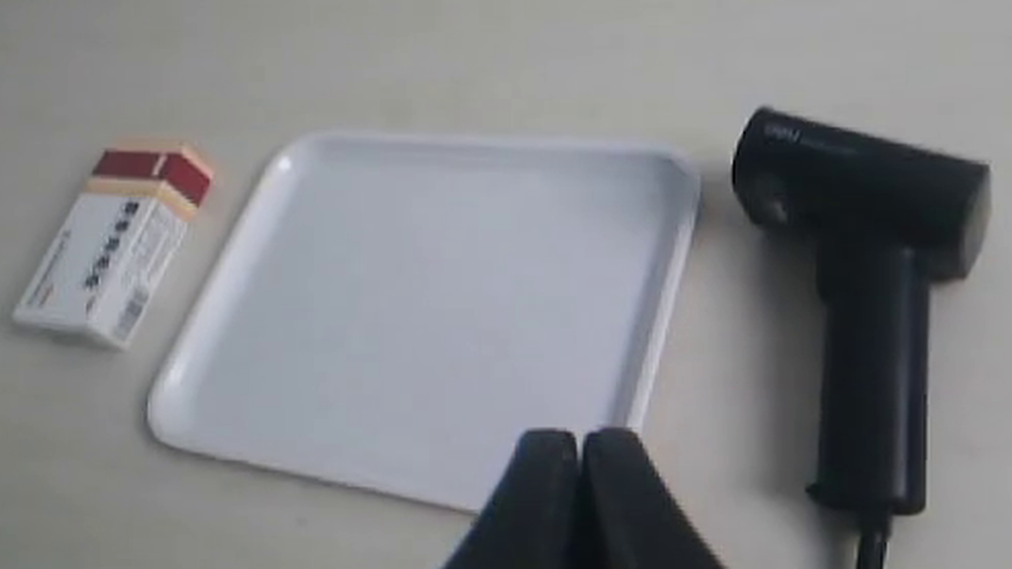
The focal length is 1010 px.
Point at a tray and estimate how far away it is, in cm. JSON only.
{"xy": [436, 305], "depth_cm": 50.1}
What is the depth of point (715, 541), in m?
0.394
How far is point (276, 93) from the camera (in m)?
0.635
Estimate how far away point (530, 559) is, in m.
0.086
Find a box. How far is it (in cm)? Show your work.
Location: (111, 243)
Edge pixels: (68, 333), (166, 148)
Span in pixels = √((166 - 68)² + (333 - 148)²) = 209 px
Physical span ≈ 11.5 cm
Distance from the camera = focal length × physical span / span in pixels = 1010 × 11.5 / 209 = 55.6 cm
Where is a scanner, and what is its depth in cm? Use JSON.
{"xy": [875, 305], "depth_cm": 38.2}
